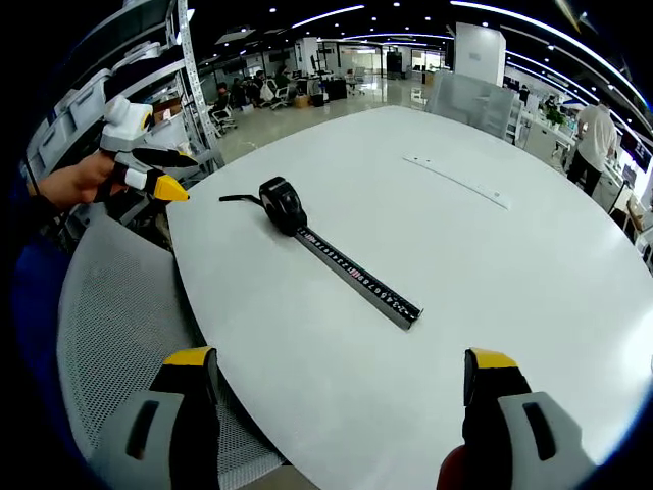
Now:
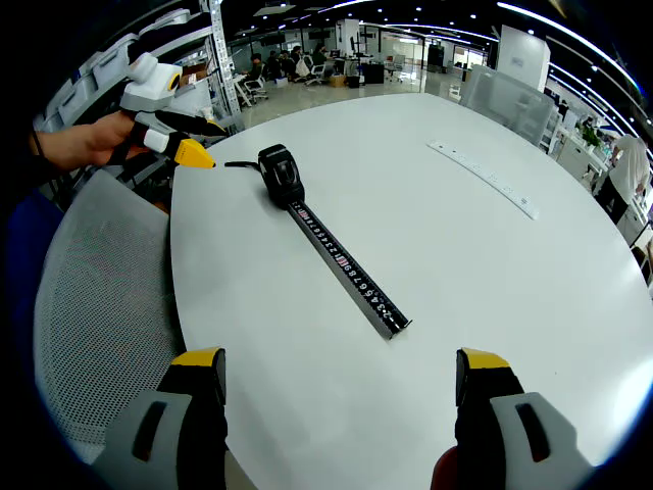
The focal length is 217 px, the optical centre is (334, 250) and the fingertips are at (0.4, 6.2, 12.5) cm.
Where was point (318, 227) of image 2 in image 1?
[327, 247]
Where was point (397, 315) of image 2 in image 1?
[410, 308]
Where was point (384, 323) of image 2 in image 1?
[402, 317]
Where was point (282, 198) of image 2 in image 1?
[288, 226]
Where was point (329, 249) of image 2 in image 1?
[341, 265]
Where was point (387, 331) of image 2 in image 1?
[404, 322]
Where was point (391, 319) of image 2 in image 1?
[406, 312]
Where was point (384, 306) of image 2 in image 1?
[398, 303]
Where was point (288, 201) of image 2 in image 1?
[293, 228]
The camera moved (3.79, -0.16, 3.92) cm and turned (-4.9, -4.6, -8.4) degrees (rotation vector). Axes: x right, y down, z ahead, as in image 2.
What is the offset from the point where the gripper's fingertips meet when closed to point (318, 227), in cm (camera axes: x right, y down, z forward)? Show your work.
In image 1: (327, 247)
Lens distortion: small
Corrected for the turn = (327, 247) rotated by (4.9, 4.6, 8.4) degrees = (346, 229)
Shift in x = 346 - 318 = 28 px
Pixels from centre = 346 - 334 = 12 px
Depth = (focal length · move right - pixels from centre · move ahead) / shift = (217 · 3.79 - 12 · 3.92) / 28 = (822.43 - 47.04) / 28 = 775.39 / 28 = 27.7 cm
Right of the camera = (x - centre x) · depth / focal length = (318 - 334) · 27.7 / 217 = -2.0 cm
Down from the camera = (y - centre y) · depth / focal length = (227 - 250) · 27.7 / 217 = -2.9 cm
Offset = (right, down, depth) - fingertips = (-2.0, -2.9, 27.7) - (0.4, 6.2, 12.5) = (-2.4, -9.1, 15.2) cm
Would the fingertips close on that exact spot? no
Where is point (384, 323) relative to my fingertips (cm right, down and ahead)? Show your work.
In image 1: (402, 317)
Lens distortion: small
Corrected for the turn = (402, 317) rotated by (4.9, 4.6, 8.4) degrees = (410, 309)
Shift in x = 410 - 384 = 26 px
Pixels from centre = 410 - 334 = 76 px
Depth = (focal length · move right - pixels from centre · move ahead) / shift = (217 · 3.79 - 76 · 3.92) / 26 = (822.43 - 297.92) / 26 = 524.51 / 26 = 20.2 cm
Right of the camera ≈ 5.0 cm
Down from the camera ≈ 7.2 cm
Offset = (right, down, depth) - fingertips = (5.0, 7.2, 20.2) - (0.4, 6.2, 12.5) = (4.6, 1.0, 7.7) cm
Would the fingertips close on that exact spot? no
